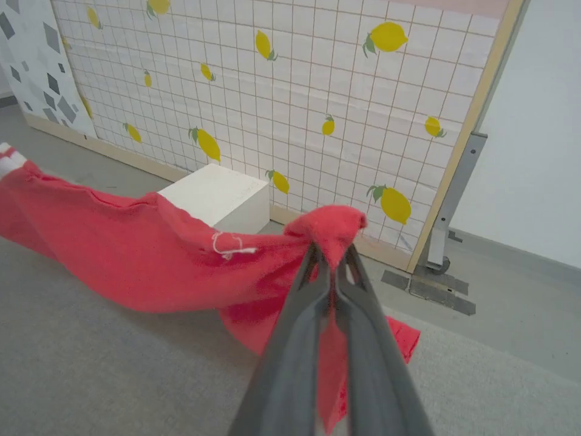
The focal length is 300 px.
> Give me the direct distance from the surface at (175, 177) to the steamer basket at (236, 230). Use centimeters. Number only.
Not in this picture.
> Estimate how far from the lens the surface at (31, 64) is. Use centimeters. Number only.
119.3
> If I'm looking through this camera, how far away is the lemon-patterned panel at (297, 90), in centimeters? Number only.
70.1
> Estimate the camera's range to the surface at (563, 78). Use centimeters. Number only.
55.1
> Estimate the distance between the camera and the white box. Use centimeters. Number only.
85.2
